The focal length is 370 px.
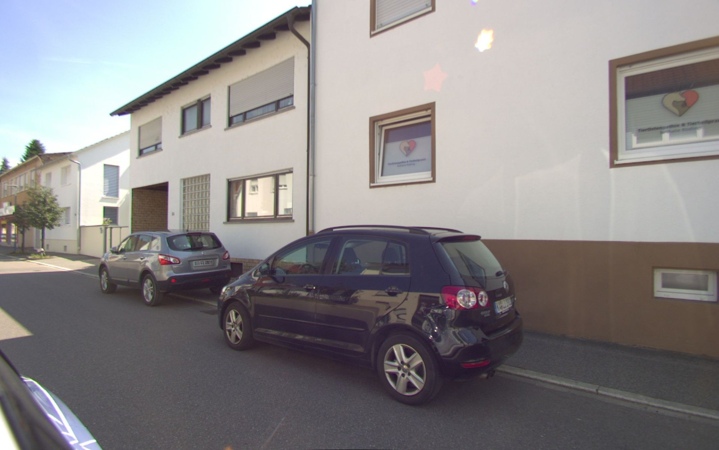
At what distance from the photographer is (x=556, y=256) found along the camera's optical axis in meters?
5.29

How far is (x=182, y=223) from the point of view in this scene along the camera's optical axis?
1328cm

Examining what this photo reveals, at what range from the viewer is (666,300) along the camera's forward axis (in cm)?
449

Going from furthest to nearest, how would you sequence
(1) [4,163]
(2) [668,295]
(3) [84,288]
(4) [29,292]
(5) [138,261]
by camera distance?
(1) [4,163] > (3) [84,288] > (4) [29,292] > (5) [138,261] > (2) [668,295]

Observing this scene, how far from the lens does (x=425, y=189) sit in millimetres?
6638

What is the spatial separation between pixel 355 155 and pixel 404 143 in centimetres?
106

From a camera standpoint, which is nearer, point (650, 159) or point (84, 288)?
point (650, 159)

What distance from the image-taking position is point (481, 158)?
19.8ft

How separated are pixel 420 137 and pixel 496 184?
6.06 ft

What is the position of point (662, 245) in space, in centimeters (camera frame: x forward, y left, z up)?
(456, -377, -26)

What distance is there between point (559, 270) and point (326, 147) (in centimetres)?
511

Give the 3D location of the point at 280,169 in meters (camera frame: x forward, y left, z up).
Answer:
(9.70, 1.90, 1.37)

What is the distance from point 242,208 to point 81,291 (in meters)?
4.65

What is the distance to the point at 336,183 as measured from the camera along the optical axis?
7987 millimetres

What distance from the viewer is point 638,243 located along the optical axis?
472 centimetres

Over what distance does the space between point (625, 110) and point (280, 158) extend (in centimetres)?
725

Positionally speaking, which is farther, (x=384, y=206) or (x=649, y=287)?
(x=384, y=206)

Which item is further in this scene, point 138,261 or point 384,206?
point 138,261

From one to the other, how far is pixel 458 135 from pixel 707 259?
11.6 feet

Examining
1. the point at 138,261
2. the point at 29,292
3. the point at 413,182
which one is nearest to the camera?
the point at 413,182

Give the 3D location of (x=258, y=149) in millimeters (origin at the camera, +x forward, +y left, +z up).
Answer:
(10253, 2612, 1991)

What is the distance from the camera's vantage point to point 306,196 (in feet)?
29.5

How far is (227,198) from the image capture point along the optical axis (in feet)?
37.1
